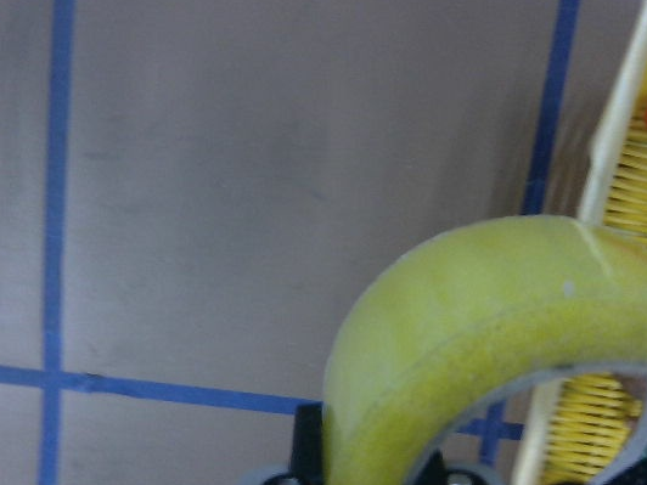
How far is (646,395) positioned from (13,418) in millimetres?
296

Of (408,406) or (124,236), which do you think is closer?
(408,406)

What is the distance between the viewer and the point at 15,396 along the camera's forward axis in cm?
29.7

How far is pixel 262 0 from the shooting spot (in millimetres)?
266

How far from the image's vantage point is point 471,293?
0.393 feet

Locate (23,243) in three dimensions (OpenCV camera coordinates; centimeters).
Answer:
(-15.2, 0.1, 28.2)

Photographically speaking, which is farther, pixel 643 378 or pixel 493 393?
pixel 643 378

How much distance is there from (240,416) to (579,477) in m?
0.187

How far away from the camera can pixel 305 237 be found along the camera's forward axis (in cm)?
28.8

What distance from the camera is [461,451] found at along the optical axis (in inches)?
12.38

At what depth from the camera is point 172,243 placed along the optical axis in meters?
0.285

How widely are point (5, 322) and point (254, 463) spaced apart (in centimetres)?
15.1

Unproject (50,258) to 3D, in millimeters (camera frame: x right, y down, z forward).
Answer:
(-139, 8, 284)

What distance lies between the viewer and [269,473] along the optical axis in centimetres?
11.9

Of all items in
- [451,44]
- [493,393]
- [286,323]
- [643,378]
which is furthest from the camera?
[286,323]

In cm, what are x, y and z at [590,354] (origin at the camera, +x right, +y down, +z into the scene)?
(5.0, 2.1, 10.7)

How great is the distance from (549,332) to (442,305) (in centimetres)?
2.3

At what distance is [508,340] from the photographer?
0.356 feet

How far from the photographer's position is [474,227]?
0.495 feet

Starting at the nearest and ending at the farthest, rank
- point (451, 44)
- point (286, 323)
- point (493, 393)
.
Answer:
point (493, 393) → point (451, 44) → point (286, 323)

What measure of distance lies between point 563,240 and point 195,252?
198 mm

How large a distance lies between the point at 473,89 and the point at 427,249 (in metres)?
0.156

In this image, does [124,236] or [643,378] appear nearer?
[643,378]
